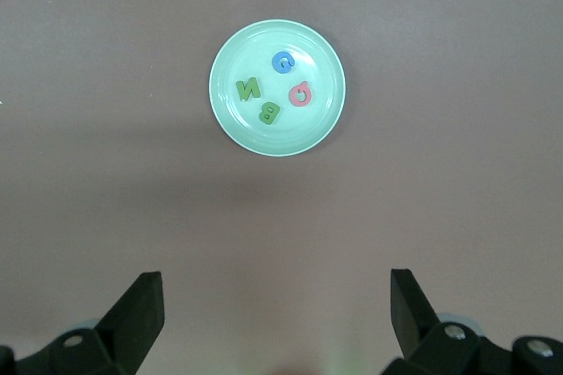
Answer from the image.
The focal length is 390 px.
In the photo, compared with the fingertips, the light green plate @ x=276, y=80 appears higher.
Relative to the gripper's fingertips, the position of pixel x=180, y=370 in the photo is lower.
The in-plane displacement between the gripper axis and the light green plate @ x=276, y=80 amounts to 24 mm left and 95 mm up.
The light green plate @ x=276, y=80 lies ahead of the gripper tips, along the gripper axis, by 432 mm.
